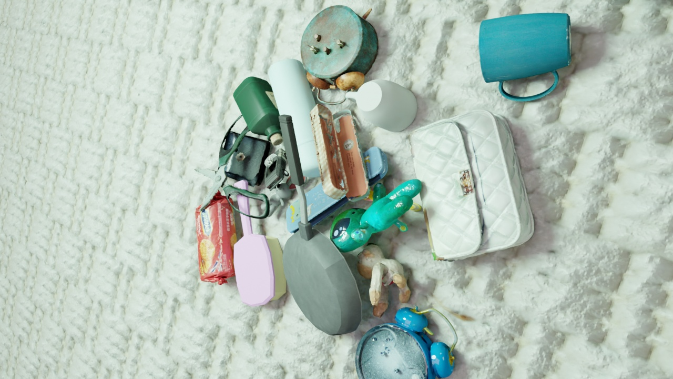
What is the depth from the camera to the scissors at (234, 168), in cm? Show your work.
Edges: (240, 115), (240, 212)
Actual span across the line of sight ≈ 17.8 cm
Apparent span = 212 - 115 = 97 px
Focal length ≈ 480 px
Distance = focal length * actual span / apparent span = 480 * 17.8 / 97 = 88.1 cm
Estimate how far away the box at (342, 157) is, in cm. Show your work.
Edges: (321, 104), (339, 199)
Actual span across the line of sight ≈ 15.0 cm
Apparent span = sqrt((339 - 321)^2 + (199 - 104)^2) = 97 px
Distance = focal length * actual span / apparent span = 480 * 15.0 / 97 = 74.2 cm
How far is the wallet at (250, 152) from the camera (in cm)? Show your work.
Edges: (219, 153), (264, 165)
Actual span across the line of sight ≈ 9.0 cm
Apparent span = sqrt((264 - 219)^2 + (165 - 153)^2) = 47 px
Distance = focal length * actual span / apparent span = 480 * 9.0 / 47 = 91.9 cm
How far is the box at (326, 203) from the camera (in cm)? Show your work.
Edges: (286, 224), (386, 156)
Actual span across the line of sight ≈ 19.7 cm
Apparent span = sqrt((386 - 286)^2 + (224 - 156)^2) = 121 px
Distance = focal length * actual span / apparent span = 480 * 19.7 / 121 = 78.1 cm
